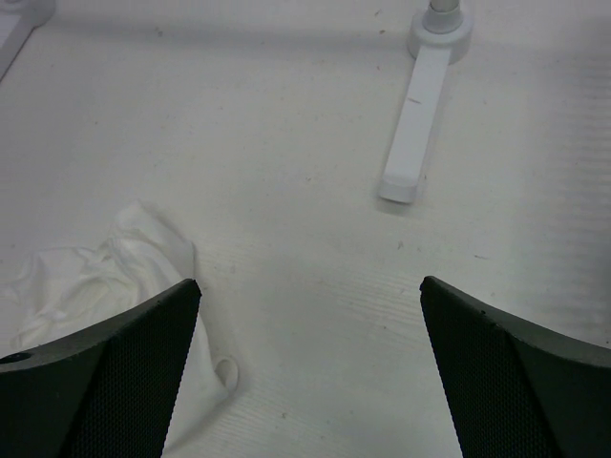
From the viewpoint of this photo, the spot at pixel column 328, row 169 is 342 mm away.
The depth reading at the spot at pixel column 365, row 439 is 265 mm.
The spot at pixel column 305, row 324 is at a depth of 299 mm.
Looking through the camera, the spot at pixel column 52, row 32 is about 477 mm away.
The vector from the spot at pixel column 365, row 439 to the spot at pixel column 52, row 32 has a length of 590 mm.
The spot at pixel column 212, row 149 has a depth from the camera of 371 mm.
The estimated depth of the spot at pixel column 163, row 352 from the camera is 116 mm.
